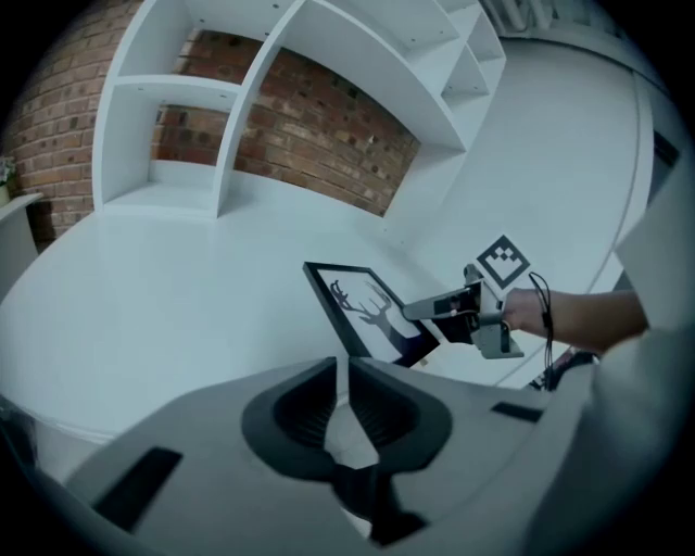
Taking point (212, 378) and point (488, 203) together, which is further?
point (488, 203)

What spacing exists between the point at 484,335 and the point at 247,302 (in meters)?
0.29

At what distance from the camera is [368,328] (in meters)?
0.20

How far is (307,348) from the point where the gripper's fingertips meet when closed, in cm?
6.7

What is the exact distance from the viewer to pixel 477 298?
0.18 m

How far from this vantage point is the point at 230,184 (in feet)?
1.34

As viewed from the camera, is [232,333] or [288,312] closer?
[232,333]

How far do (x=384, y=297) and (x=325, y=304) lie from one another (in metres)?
0.12

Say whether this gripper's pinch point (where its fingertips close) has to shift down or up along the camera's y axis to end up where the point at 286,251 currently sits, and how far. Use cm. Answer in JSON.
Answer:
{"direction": "up", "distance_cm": 10.3}

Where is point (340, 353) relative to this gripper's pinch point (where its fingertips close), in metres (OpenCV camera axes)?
(-0.014, 0.027, 0.056)

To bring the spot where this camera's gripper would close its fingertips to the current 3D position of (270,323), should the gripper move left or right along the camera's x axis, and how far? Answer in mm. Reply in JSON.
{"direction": "left", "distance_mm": 86}

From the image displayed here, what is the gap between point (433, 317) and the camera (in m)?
0.21

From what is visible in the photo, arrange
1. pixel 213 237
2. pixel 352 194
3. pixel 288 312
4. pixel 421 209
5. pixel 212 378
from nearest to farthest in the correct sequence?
pixel 212 378
pixel 288 312
pixel 213 237
pixel 421 209
pixel 352 194

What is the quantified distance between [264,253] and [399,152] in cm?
83.6

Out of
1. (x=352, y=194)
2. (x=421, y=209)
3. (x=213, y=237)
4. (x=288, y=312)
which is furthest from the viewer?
(x=352, y=194)

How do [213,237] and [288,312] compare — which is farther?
[213,237]

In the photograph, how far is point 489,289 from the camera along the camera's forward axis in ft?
0.52

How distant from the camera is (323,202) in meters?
0.60

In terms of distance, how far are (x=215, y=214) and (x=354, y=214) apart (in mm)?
548

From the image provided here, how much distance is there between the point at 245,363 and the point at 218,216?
1.058 feet

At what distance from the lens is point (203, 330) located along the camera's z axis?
11.7 cm

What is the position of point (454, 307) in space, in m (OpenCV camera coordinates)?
(0.147, 0.040, 0.196)

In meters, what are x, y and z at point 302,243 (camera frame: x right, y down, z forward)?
(-0.093, -0.074, 0.340)

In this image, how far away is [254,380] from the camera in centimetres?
6.8

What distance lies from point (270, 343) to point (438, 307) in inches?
8.31

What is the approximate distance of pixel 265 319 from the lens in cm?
16.0

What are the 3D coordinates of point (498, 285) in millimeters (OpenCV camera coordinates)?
(179, 8, 151)
